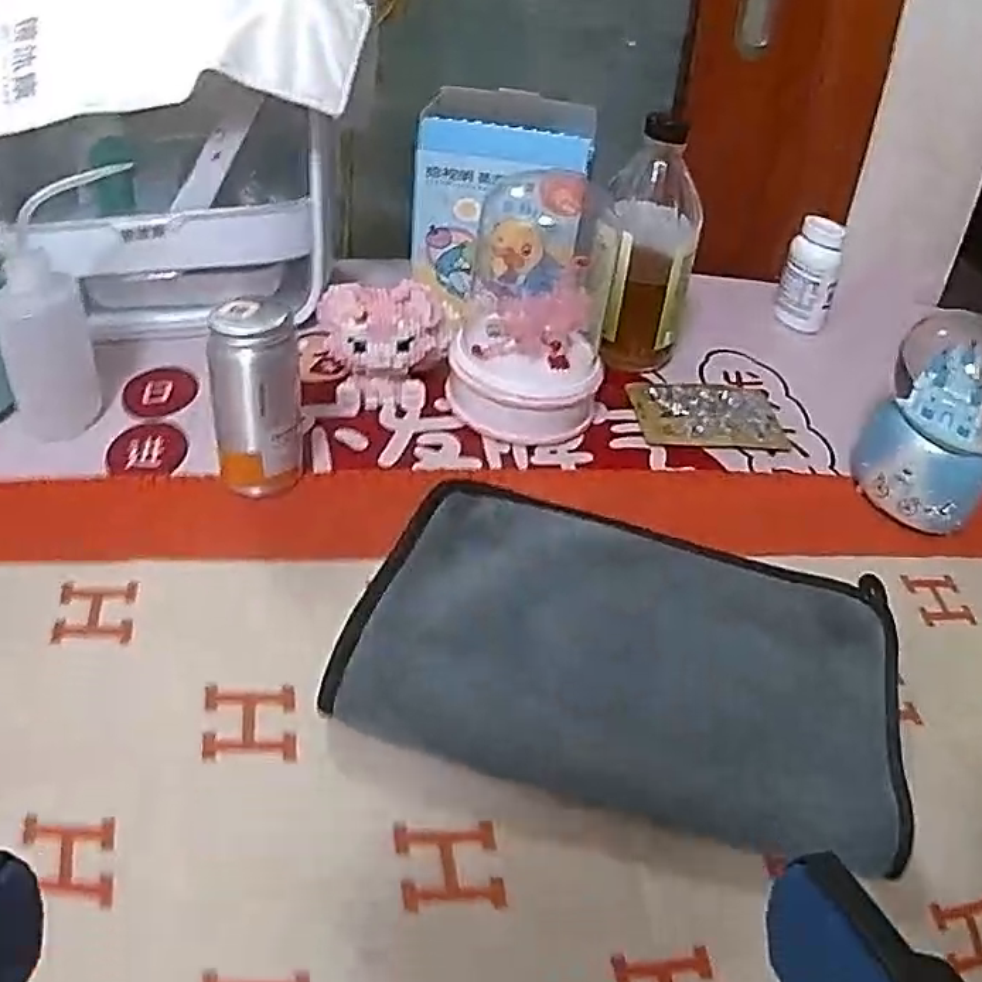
Find the distance between the brown bottle and the camera.
560mm

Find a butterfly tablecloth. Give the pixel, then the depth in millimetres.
I can't tell, because I don't see any butterfly tablecloth.

Locate a snow globe with one point.
[940, 435]

The squeeze bottle — depth?
518mm

